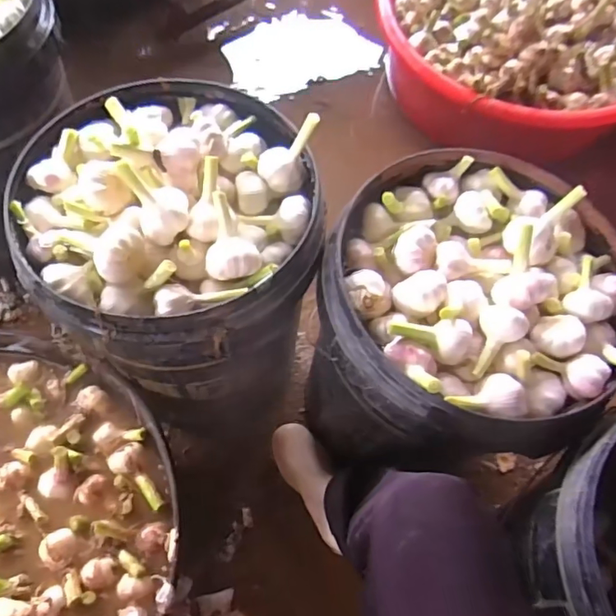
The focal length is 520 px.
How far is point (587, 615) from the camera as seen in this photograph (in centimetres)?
43.1

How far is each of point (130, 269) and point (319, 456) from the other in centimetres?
46.2

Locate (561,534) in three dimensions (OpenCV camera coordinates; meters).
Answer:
(0.244, 0.222, 0.478)

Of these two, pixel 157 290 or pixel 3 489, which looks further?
pixel 3 489

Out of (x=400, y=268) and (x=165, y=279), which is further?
(x=400, y=268)

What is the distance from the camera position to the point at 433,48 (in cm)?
123.4

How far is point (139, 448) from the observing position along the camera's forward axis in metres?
0.70

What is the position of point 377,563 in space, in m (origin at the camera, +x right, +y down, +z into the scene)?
(0.058, 0.213, 0.399)

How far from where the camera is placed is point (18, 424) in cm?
72.1

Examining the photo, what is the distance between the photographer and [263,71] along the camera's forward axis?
6.764 feet

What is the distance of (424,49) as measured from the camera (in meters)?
1.22

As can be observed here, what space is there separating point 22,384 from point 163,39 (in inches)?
41.55

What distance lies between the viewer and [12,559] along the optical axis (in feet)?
2.03

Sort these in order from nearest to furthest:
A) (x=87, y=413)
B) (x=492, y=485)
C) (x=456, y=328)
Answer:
1. (x=456, y=328)
2. (x=87, y=413)
3. (x=492, y=485)

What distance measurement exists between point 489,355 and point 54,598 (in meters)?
0.60

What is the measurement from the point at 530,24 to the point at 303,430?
3.030ft

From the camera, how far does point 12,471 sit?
66.5 centimetres

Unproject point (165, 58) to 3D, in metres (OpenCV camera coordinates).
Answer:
(-0.374, -0.623, 1.464)

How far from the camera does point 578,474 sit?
1.642 ft

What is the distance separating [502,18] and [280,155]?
0.91 m

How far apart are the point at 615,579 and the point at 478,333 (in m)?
0.60

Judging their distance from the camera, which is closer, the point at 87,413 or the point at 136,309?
the point at 136,309

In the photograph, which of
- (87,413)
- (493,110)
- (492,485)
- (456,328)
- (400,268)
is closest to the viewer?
(456,328)
